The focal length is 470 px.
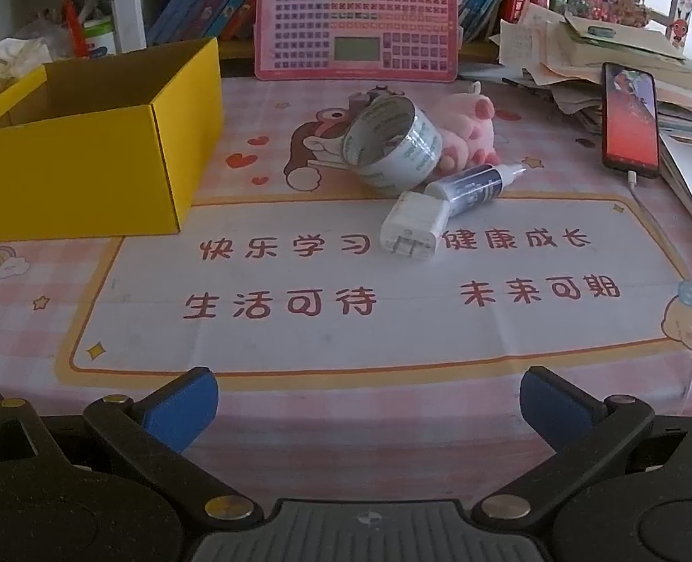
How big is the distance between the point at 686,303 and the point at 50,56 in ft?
2.909

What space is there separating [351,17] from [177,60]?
1.001ft

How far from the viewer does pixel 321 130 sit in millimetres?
534

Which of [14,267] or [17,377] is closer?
[17,377]

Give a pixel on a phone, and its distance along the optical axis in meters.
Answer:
(631,121), 0.466 meters

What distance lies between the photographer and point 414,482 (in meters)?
0.232

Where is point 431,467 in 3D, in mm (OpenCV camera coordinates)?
(45, 101, 237)

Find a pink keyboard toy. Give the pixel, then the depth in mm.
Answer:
(356, 17), 641 mm

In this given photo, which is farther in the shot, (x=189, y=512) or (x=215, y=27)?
(x=215, y=27)

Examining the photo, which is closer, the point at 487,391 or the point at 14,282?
the point at 487,391

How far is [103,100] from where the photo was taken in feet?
1.621

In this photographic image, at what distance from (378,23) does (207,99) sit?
0.344 meters

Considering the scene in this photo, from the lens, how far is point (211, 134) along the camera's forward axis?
47.9cm

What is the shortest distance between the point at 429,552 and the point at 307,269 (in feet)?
1.011

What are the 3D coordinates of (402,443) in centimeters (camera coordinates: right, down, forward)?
(3.1, 9.0, 24.8)

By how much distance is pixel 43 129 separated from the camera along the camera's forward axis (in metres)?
0.305

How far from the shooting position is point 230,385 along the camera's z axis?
275 millimetres

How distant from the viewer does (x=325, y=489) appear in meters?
0.230

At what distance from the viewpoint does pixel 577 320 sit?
0.311 meters
